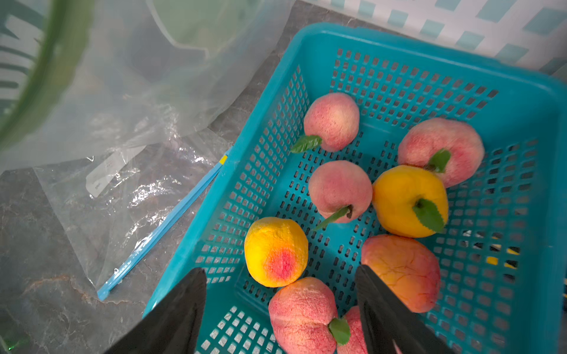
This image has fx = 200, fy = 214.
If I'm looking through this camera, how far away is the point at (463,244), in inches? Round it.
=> Approximately 8 inches.
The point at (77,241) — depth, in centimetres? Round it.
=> 31 centimetres.
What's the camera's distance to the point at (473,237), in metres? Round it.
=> Roughly 0.19 metres.
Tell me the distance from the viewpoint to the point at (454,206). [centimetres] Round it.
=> 23 centimetres, roughly.
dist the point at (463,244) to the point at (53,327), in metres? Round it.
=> The distance is about 0.53 metres.
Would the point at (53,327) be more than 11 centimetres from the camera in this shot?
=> Yes.
